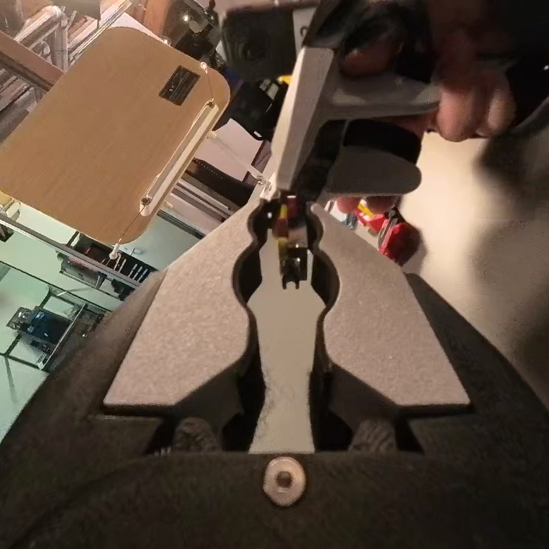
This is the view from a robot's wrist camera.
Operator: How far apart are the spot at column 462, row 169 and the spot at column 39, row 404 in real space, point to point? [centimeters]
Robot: Somewhere around 23.5 centimetres.
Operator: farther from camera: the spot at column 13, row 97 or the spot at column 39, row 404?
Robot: The more distant is the spot at column 13, row 97.
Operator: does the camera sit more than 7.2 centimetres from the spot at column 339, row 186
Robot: yes
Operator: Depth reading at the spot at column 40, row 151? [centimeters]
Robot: The spot at column 40, row 151 sits about 51.4 centimetres away.
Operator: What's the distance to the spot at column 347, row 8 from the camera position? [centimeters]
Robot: 14.5 centimetres from the camera.
